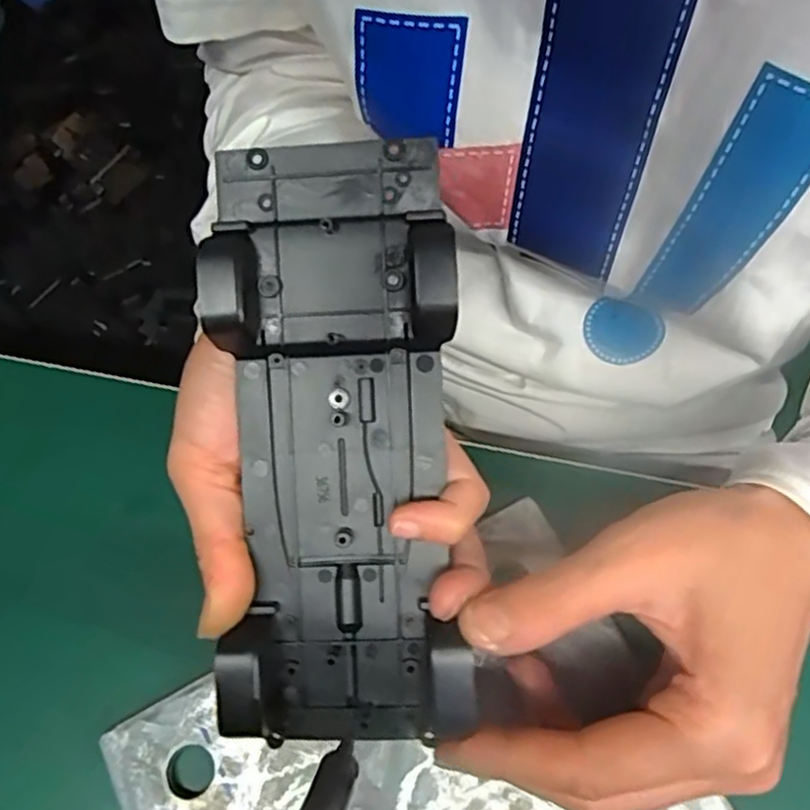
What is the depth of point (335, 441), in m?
0.216
